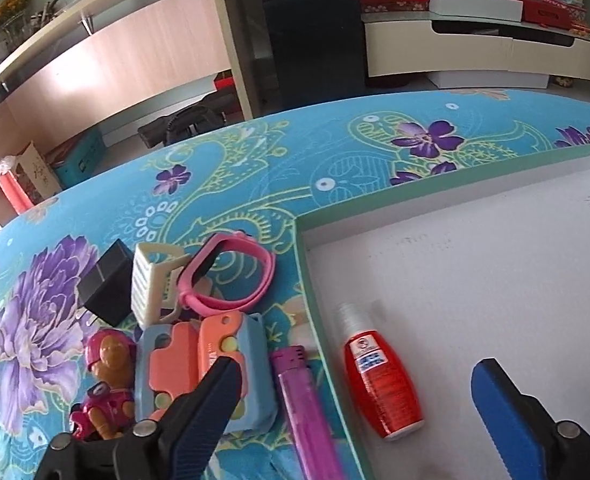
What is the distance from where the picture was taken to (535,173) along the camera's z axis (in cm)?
21.0

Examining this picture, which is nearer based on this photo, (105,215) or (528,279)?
(528,279)

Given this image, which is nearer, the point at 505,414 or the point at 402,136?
the point at 505,414

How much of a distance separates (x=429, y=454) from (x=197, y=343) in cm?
14.1

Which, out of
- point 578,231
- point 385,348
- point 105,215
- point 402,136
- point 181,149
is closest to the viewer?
point 385,348

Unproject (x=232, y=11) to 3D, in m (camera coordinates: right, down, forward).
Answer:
(-0.215, -0.674, 0.803)

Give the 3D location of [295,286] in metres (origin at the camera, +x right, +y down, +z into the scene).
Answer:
(0.000, 0.029, 0.208)

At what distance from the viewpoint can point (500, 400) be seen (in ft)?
0.233

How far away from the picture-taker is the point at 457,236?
20.0 cm

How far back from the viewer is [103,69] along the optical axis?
1094mm

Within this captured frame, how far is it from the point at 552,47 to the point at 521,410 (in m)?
1.678

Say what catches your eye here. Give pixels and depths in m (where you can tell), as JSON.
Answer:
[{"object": "white cap", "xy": [356, 320], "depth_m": 0.162}, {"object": "purple lighter", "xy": [309, 422], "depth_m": 0.144}, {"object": "pink band", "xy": [229, 277]}, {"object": "orange-and-blue toy", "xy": [198, 371]}, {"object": "black charger", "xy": [105, 285], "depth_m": 0.201}]

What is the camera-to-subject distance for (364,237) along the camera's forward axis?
0.711 feet

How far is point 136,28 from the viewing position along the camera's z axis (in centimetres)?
100.4

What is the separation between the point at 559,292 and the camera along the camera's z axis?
0.154 metres

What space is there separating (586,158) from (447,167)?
0.140 m

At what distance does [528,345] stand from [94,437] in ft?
0.819

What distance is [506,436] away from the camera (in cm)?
6.3
